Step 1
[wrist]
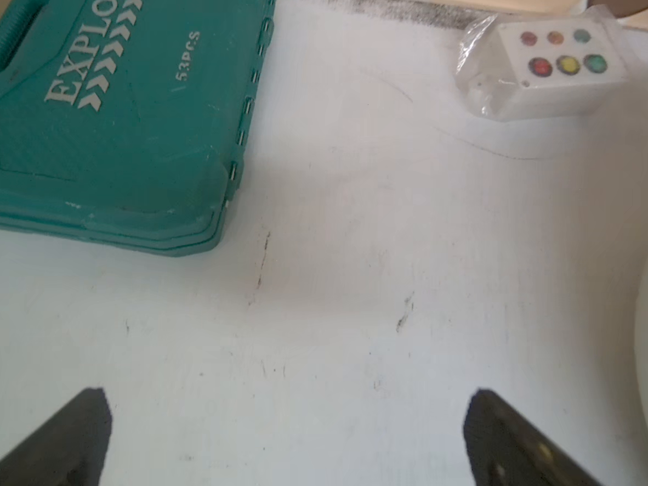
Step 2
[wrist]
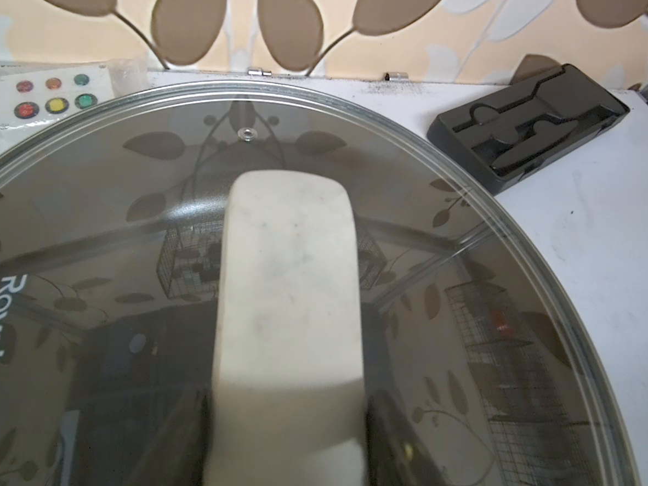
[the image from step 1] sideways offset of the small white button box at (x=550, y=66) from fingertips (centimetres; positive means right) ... 18.8
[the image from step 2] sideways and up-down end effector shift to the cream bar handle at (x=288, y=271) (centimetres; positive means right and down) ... [0.0, -2.6]
